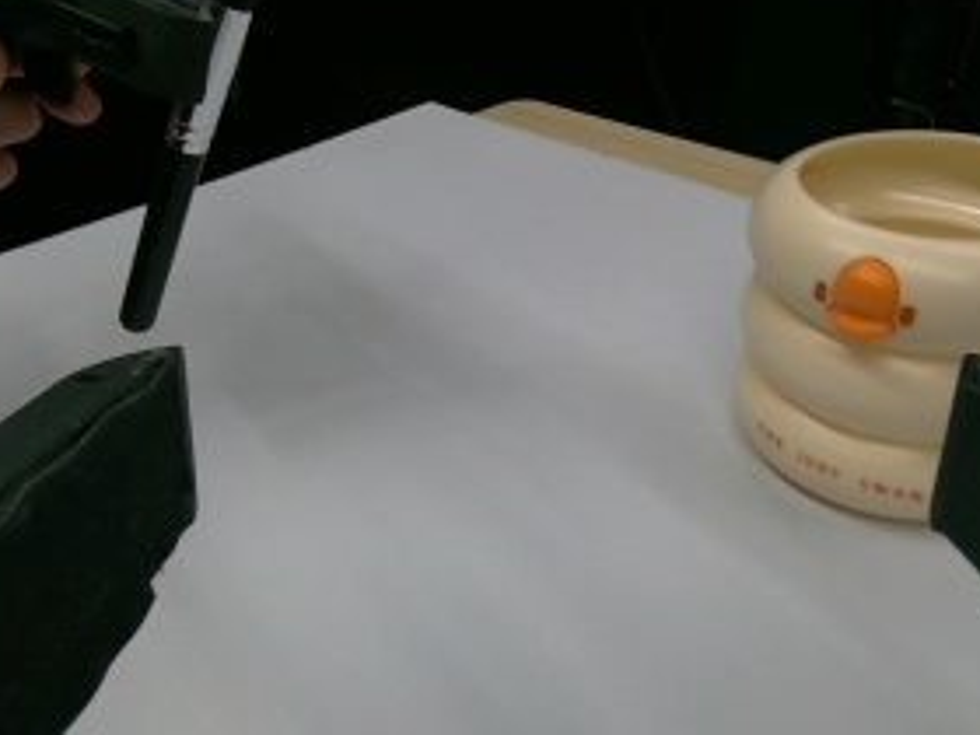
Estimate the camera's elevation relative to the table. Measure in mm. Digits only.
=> 201
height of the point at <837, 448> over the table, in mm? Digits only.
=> 30
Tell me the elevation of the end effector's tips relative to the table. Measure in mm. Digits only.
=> 134
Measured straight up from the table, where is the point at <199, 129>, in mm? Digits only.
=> 137
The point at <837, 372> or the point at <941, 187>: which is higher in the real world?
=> point at <941, 187>
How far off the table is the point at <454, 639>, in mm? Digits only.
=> 0
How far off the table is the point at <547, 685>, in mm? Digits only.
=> 0
